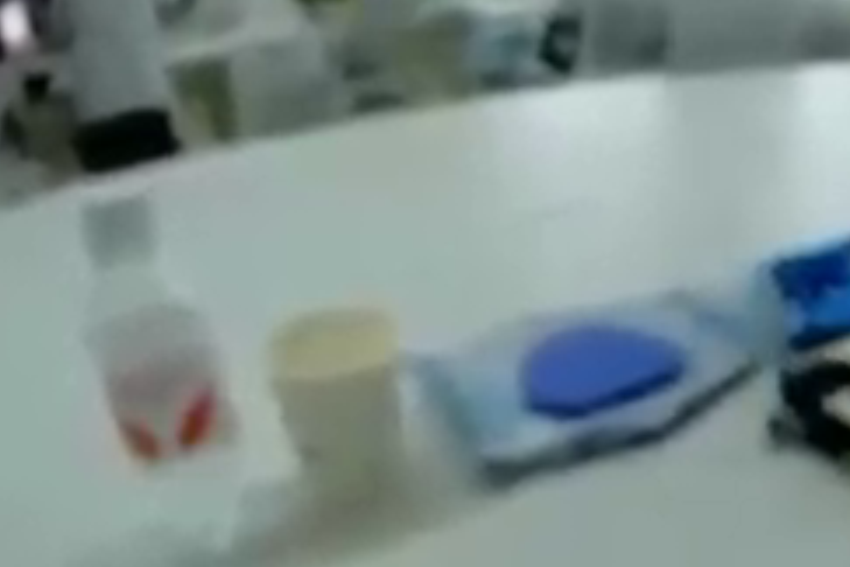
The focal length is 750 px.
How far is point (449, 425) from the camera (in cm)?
41.9
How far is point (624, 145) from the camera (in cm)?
95.9
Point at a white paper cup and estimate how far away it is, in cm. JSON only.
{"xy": [337, 358], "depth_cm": 34.2}
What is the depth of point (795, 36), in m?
1.87
